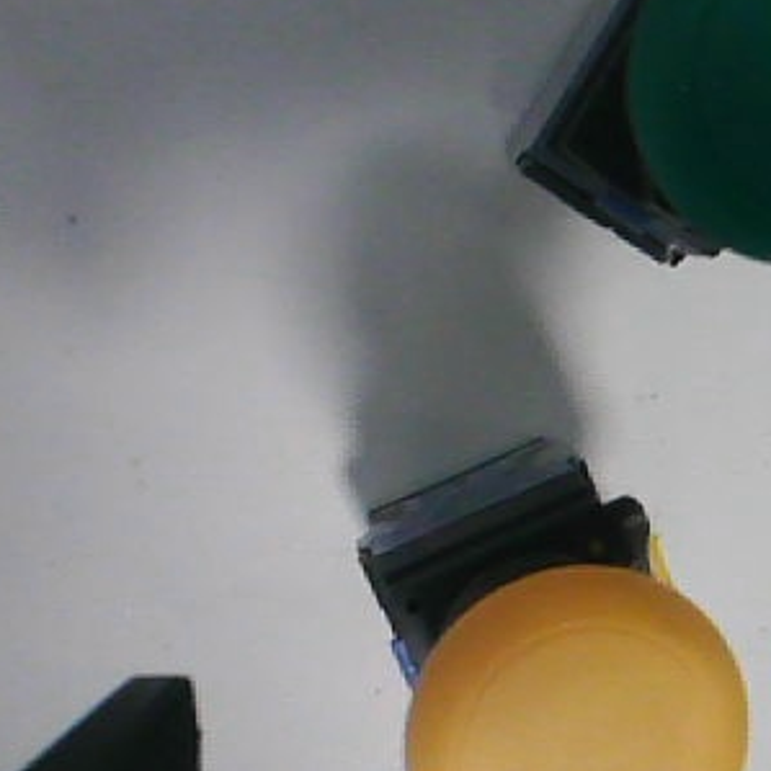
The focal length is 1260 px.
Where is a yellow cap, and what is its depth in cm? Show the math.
Location: (576, 731)
Edges: (408, 734), (746, 734)
Span in the image = 746 - 408 = 338 px
Physical span ~ 4.0 cm
Depth = focal length * physical span / span in the image = 1260 * 4.0 / 338 = 14.9 cm
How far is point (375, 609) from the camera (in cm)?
21.7
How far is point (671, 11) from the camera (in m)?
0.136
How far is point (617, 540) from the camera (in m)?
0.179
